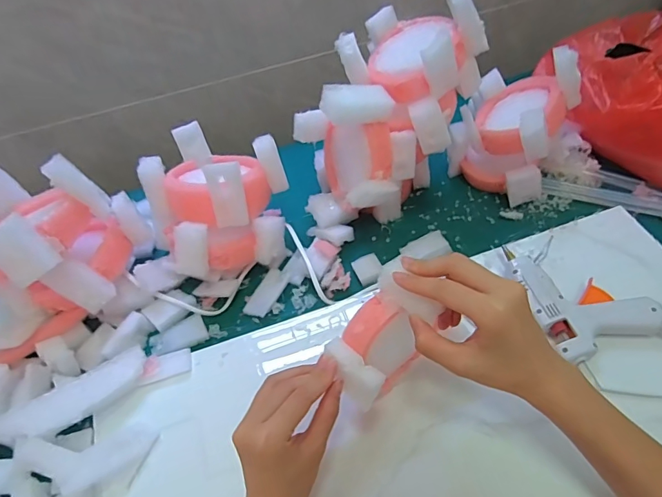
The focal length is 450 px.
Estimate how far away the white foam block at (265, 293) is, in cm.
47.9
